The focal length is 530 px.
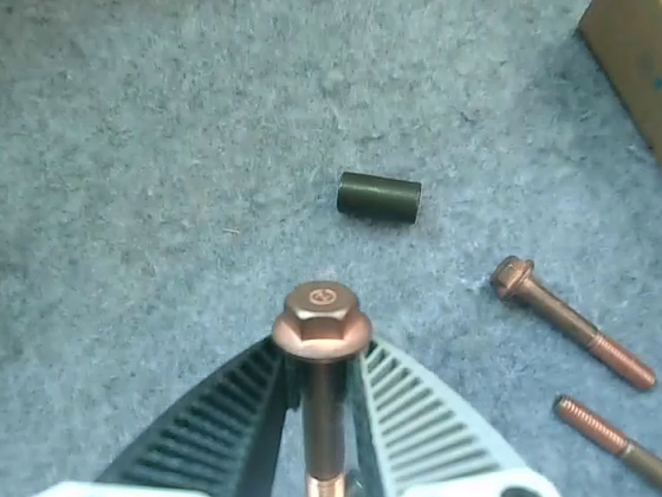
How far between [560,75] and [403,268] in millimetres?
112

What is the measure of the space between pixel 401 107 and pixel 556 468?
0.167 m

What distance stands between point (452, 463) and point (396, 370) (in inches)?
1.06

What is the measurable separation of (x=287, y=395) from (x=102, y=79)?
0.713ft

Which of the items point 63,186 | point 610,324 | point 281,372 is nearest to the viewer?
point 281,372

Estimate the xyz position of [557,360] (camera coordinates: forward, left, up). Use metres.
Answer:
(0.220, -0.094, -0.046)

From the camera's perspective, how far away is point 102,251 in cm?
25.3

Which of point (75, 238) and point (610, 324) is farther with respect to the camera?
point (75, 238)

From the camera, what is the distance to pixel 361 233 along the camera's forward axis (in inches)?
9.41

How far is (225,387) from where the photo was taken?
0.101m

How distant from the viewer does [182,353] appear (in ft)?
0.788

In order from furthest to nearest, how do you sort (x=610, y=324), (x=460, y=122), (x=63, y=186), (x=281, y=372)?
(x=63, y=186)
(x=460, y=122)
(x=610, y=324)
(x=281, y=372)

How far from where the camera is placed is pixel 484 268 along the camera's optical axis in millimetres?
230

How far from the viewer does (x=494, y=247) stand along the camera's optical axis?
231 mm

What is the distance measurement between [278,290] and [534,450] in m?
0.126

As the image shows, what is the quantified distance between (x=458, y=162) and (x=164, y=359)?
0.158 meters

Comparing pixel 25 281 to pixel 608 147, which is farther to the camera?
pixel 25 281

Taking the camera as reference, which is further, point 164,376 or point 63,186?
point 63,186

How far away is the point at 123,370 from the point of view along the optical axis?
0.242 metres

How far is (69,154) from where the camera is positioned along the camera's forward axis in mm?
264

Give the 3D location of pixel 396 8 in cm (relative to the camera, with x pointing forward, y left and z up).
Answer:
(25.4, -3.1, 11.3)

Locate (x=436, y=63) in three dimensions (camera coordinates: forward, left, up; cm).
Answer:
(24.7, -4.9, 8.5)

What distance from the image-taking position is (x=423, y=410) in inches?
3.71
